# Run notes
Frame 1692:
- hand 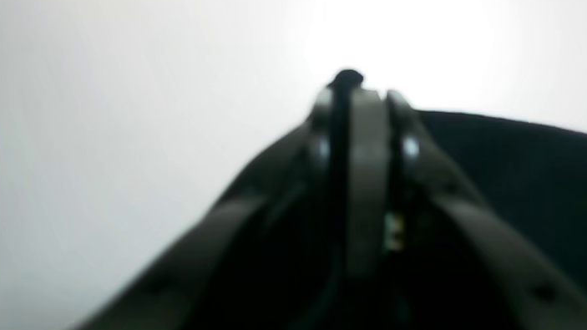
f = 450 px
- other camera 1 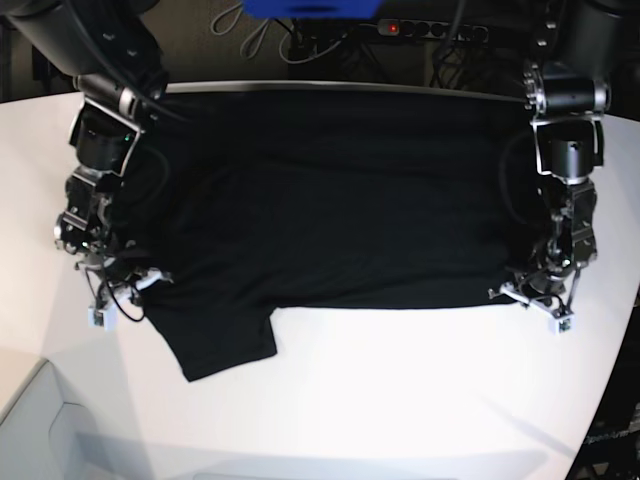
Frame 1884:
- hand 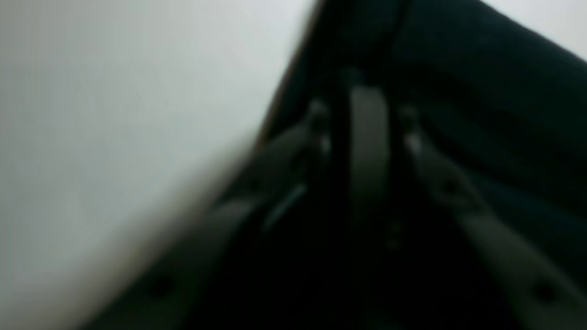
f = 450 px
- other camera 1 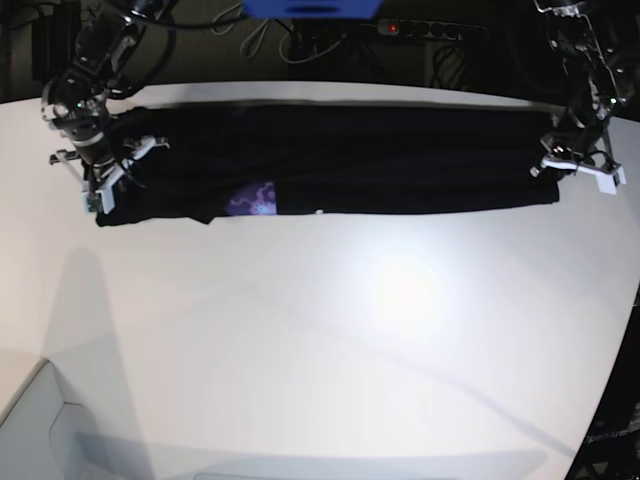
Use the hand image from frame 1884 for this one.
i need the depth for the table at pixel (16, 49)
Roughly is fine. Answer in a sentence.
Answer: Along the camera's viewing axis, the table at pixel (16, 49) is 108 mm out.
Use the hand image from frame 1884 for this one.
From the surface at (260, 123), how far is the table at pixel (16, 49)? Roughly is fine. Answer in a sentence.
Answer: Measured in 3D, the distance from the surface at (260, 123) to the table at pixel (16, 49) is 56 mm.
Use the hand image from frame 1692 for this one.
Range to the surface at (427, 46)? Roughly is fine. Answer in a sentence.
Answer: The estimated depth of the surface at (427, 46) from the camera is 127 mm.
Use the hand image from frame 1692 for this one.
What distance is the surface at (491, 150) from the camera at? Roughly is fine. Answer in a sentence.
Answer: Along the camera's viewing axis, the surface at (491, 150) is 125 mm out.
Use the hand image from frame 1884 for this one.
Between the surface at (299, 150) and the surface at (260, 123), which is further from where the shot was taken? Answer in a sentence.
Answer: Between the surface at (299, 150) and the surface at (260, 123), the one that lies farther from the camera is the surface at (260, 123).
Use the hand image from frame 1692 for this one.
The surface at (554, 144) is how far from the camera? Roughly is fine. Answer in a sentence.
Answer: The distance between the camera and the surface at (554, 144) comes out to 124 mm.
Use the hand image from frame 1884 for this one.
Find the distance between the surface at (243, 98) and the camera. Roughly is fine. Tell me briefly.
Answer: The surface at (243, 98) is at a depth of 118 mm.
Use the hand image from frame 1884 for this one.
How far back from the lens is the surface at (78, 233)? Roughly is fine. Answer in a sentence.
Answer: The range from the camera to the surface at (78, 233) is 112 mm.
